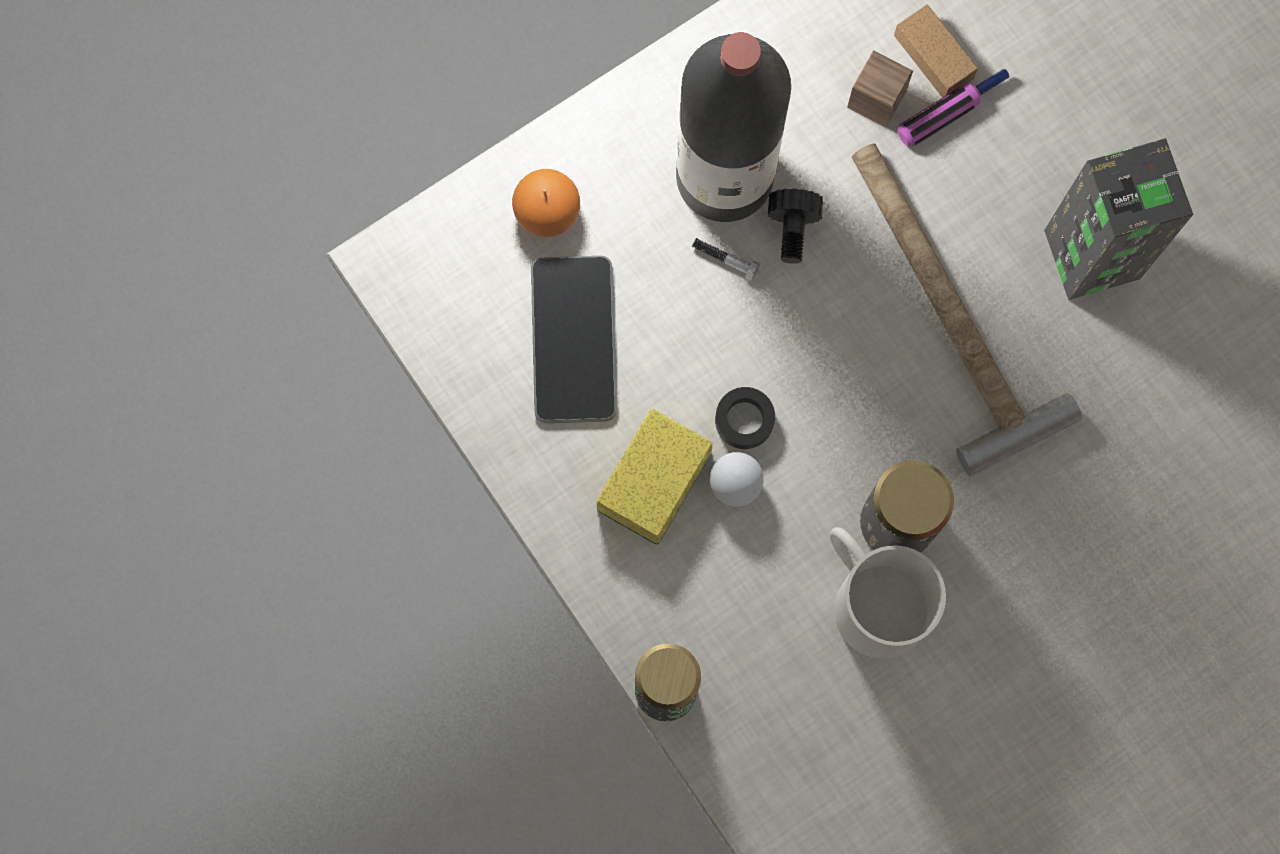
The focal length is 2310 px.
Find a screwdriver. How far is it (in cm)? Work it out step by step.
Location: (946, 110)
Opposite edges: (901, 138), (1007, 72)
Size in the image = sqrt((1007 - 901)**2 + (138 - 72)**2) = 125 px
Real size ~ 11.7 cm
Distance from the camera = focal length * real size / size in the image = 2310 * 11.7 / 125 = 216.2 cm
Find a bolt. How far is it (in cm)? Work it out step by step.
Location: (794, 218)
Opposite edges: (795, 189), (795, 263)
Size in the image = 263 - 189 = 74 px
Real size ~ 6.5 cm
Distance from the camera = focal length * real size / size in the image = 2310 * 6.5 / 74 = 202.9 cm
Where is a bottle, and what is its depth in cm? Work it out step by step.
Location: (731, 126)
Opposite edges: (679, 121), (783, 132)
Size in the image = sqrt((783 - 679)**2 + (132 - 121)**2) = 105 px
Real size ~ 8.5 cm
Distance from the camera = focal length * real size / size in the image = 2310 * 8.5 / 105 = 187.0 cm
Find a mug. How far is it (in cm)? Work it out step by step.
Location: (886, 597)
Opposite edges: (886, 546), (893, 656)
Size in the image = sqrt((893 - 886)**2 + (656 - 546)**2) = 110 px
Real size ~ 9.2 cm
Distance from the camera = focal length * real size / size in the image = 2310 * 9.2 / 110 = 193.2 cm
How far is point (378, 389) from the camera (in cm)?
295.8
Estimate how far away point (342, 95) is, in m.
3.036
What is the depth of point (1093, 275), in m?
1.974
